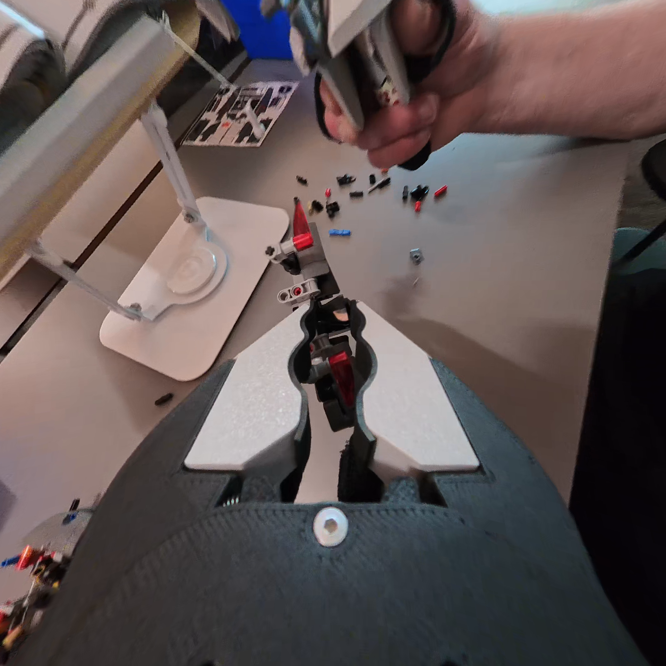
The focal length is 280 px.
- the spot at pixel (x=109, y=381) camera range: 29.8 centimeters
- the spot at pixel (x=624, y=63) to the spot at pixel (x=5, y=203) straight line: 43.0 centimeters
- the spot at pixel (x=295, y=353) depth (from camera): 9.8 centimeters
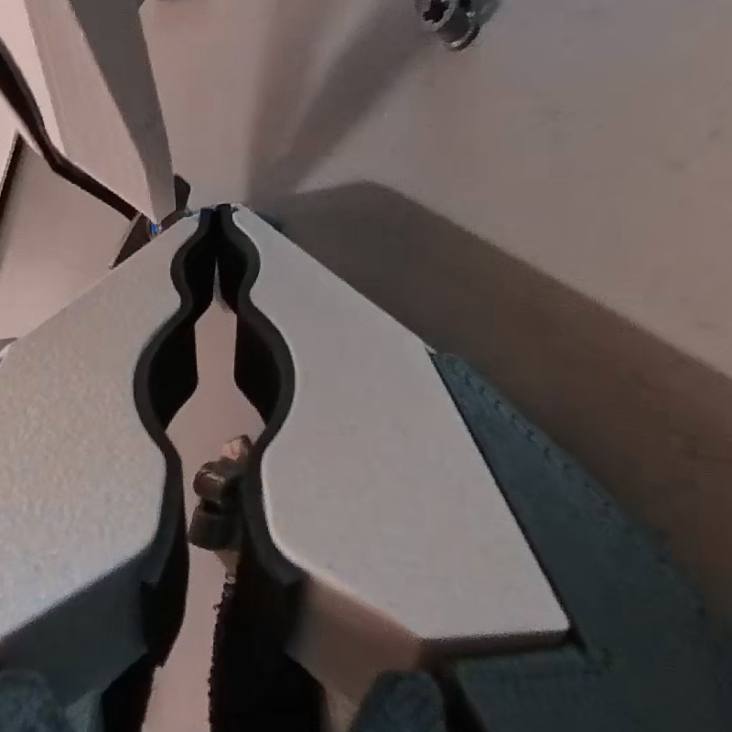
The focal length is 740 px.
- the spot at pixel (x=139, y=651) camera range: 7.6 centimeters
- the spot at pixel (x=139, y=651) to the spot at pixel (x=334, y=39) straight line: 12.2 centimeters
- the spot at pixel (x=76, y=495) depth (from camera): 7.3 centimeters
